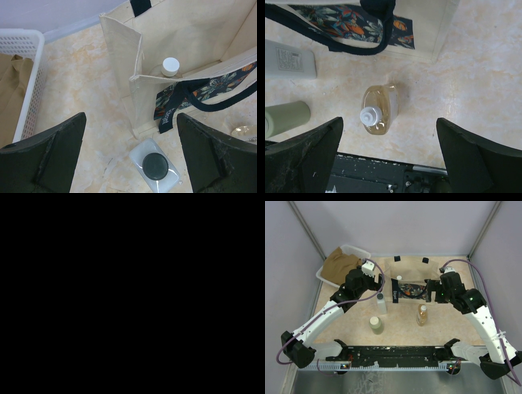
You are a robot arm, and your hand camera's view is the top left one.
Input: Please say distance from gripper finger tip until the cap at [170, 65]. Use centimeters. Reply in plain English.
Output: The cap at [170, 65] sits 16.4 centimeters from the gripper's fingertips.
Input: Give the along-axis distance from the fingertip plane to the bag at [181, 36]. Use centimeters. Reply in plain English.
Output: Ignoring sideways offset, the bag at [181, 36] is ahead of the fingertips along the tool axis by 27.1 centimeters.
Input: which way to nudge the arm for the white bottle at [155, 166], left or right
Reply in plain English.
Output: With the gripper as reference, the white bottle at [155, 166] sits to the right.
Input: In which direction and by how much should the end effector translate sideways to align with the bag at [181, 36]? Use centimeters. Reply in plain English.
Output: To line the gripper up with the bag at [181, 36], it needs to move 11.7 centimeters to the right.
